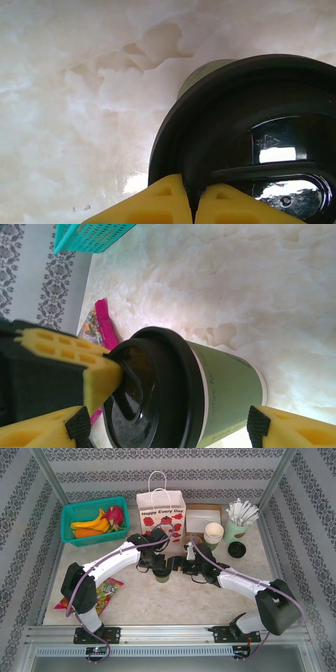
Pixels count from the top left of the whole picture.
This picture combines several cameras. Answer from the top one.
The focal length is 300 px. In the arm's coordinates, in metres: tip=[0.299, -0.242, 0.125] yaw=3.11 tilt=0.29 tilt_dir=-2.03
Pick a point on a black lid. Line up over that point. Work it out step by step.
Black lid: at (288, 144)
Spot straight below the gripper: (174, 106)
Error right in the picture ≈ 0.030 m
Error up in the picture ≈ 0.015 m (measured in the arm's xy plane; from this camera angle, the point appears below the landing spot)
Picture right, in the arm's axes = (cos(yaw), sin(yaw)) = (cos(3.11), sin(3.11)) = (-1.000, 0.032)
Picture up, in the arm's axes = (-sin(yaw), cos(yaw)) = (-0.032, -1.000)
Move = error right * picture right + error up * picture up = 0.030 * (-1.000, 0.032) + 0.015 * (-0.032, -1.000) = (-0.030, -0.014) m
Goal = tip + move = (0.299, -0.242) + (-0.030, -0.014) = (0.269, -0.256) m
Length of the move = sqrt((-0.030)^2 + (-0.014)^2) = 0.033 m
Lined up already (within 0.02 m)? 0.033 >= 0.02, so no
